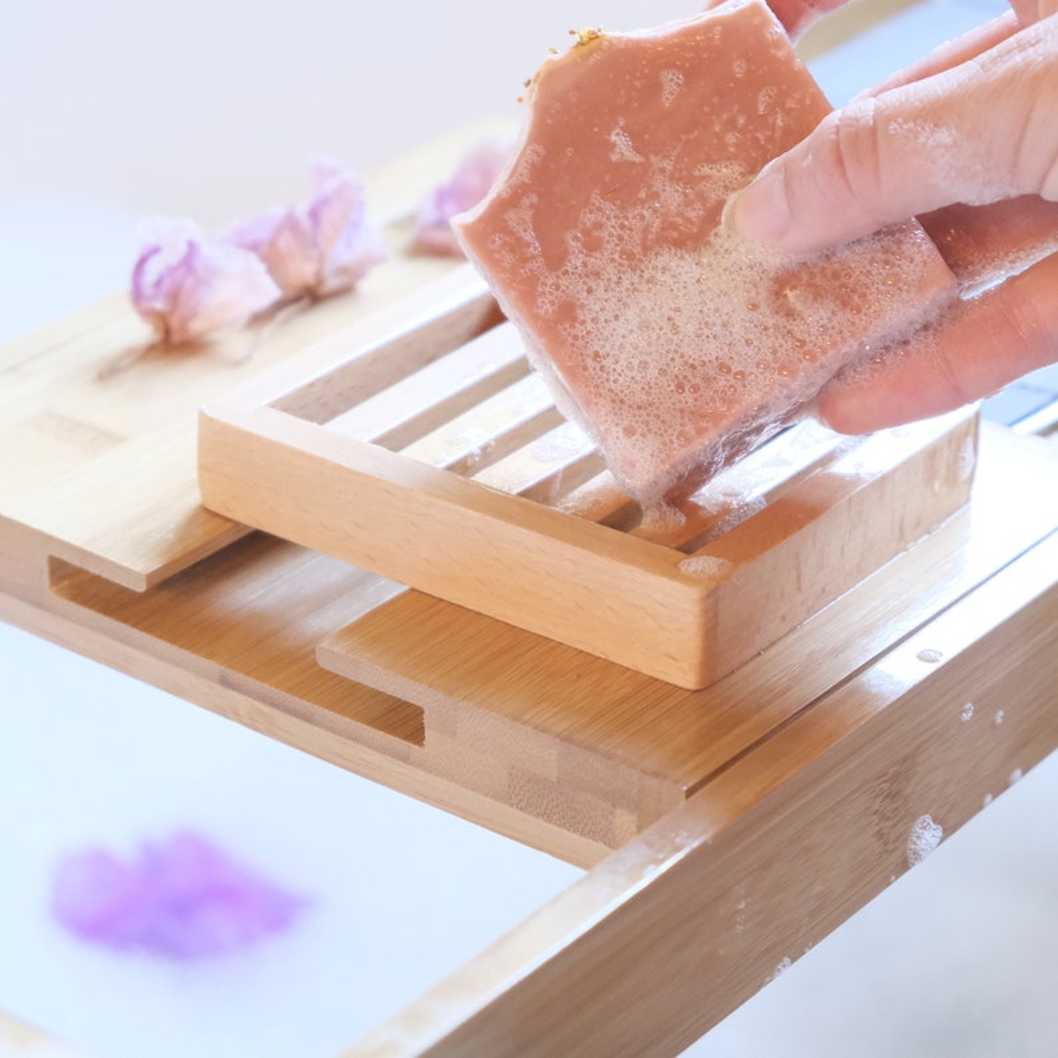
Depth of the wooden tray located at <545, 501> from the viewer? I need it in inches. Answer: 19.1 in
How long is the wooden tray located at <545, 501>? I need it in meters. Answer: 0.118 m
